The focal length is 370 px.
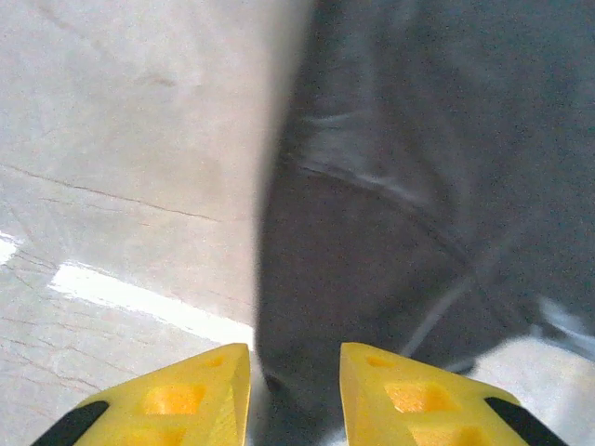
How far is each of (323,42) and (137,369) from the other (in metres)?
0.170

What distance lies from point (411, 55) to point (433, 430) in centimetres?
16.5

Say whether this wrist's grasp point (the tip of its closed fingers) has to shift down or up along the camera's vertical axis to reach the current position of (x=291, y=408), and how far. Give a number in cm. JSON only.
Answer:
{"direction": "down", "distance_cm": 7.0}

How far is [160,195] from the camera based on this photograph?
0.150 metres

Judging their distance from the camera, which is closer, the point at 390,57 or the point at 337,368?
the point at 390,57

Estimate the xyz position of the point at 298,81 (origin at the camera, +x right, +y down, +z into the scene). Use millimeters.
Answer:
(3, -62, 157)

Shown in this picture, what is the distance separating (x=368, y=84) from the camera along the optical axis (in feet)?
0.556

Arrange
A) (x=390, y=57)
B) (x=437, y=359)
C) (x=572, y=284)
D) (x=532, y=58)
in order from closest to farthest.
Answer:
(x=390, y=57) → (x=532, y=58) → (x=437, y=359) → (x=572, y=284)

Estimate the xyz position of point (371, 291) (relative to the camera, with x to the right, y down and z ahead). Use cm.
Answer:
(4.5, 3.8, 20.8)

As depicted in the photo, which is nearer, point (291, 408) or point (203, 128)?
point (203, 128)

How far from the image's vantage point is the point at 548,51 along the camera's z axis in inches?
8.03

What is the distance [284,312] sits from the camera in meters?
0.191

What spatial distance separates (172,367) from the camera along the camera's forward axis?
76mm

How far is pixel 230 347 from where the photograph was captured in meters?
0.086

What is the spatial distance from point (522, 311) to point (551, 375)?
12.2 centimetres

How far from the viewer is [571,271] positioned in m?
0.275

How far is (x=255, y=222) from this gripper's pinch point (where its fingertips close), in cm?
8.7

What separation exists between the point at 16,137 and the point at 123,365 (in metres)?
0.106

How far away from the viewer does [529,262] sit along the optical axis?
0.252 m

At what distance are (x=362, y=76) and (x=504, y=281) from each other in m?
0.172

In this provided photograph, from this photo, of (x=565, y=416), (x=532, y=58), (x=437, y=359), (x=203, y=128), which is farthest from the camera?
(x=565, y=416)

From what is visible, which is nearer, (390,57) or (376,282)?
(390,57)

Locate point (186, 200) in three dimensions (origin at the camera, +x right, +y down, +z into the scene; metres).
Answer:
(-0.045, -0.010, 0.155)

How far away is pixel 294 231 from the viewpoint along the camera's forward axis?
0.586 ft

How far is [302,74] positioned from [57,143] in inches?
3.93

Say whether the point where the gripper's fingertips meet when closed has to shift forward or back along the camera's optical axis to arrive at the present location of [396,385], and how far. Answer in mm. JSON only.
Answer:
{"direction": "back", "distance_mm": 22}

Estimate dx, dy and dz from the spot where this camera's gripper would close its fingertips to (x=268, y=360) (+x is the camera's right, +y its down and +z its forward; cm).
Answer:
(-1.4, 3.8, 10.4)
